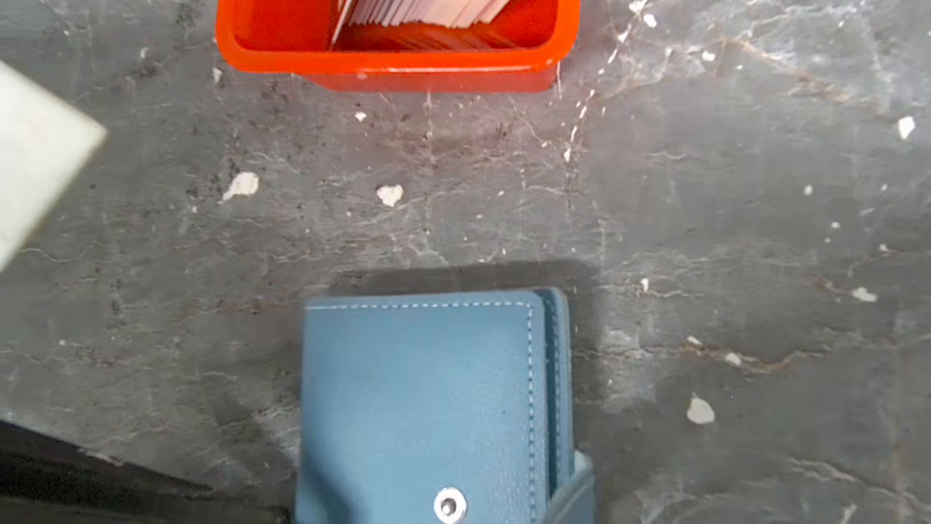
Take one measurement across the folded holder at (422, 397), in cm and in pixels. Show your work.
True span: about 8.3 cm
Opposite edges: (294, 510), (596, 505)
Span in pixels = sqrt((596 - 294)^2 + (510 - 505)^2) = 302 px
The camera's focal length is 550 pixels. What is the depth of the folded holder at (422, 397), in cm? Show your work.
Depth = focal length * true span / span in pixels = 550 * 8.3 / 302 = 15.1 cm
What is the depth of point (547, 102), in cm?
17.4
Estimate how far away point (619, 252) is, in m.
0.166
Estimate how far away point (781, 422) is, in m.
0.155
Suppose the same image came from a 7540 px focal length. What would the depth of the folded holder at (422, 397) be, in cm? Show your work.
Depth = focal length * true span / span in pixels = 7540 * 8.3 / 302 = 207.2 cm
